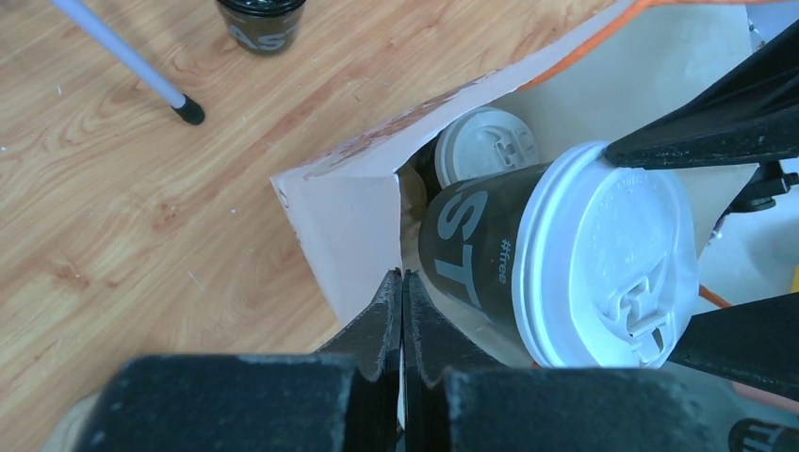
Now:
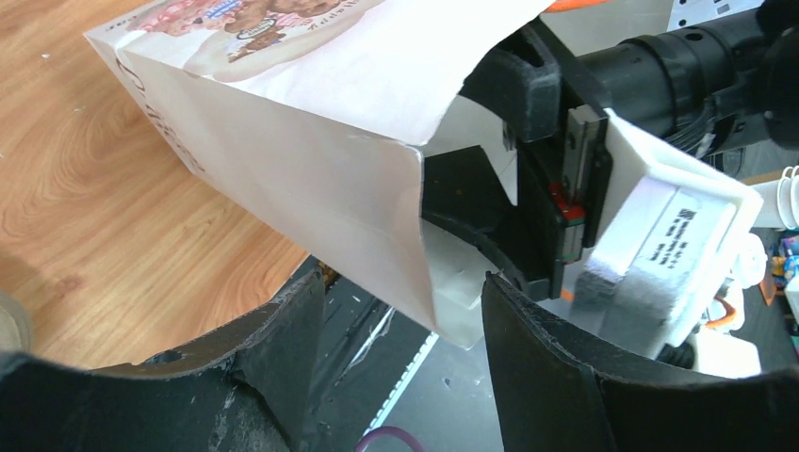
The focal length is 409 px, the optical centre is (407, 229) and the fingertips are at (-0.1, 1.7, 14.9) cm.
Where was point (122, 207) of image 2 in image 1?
[278, 326]
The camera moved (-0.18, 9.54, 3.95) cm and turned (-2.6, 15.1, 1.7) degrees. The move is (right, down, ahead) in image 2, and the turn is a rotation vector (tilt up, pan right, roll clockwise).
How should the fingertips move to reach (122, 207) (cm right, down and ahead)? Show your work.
Same point in image 1: (278, 326)
Lens distortion: small
Corrected for the turn = (278, 326) rotated by (2.6, -15.1, -1.7) degrees = (151, 324)
Parallax in y = 324 - 207 = 117 px
Pixels from centre = 324 - 229 = 95 px
Depth = (focal length · move down - pixels from centre · move ahead) / parallax = (409 · 9.54 - 95 · 3.95) / 117 = (3901.86 - 375.25) / 117 = 3526.61 / 117 = 30.1 cm
Right of the camera ≈ -21.2 cm
Down from the camera ≈ -1.7 cm
Offset = (right, down, depth) - fingertips = (-21.2, -1.7, 30.1) - (-0.1, 1.7, 14.9) = (-21.1, -3.4, 15.2) cm
Between the fingers? no
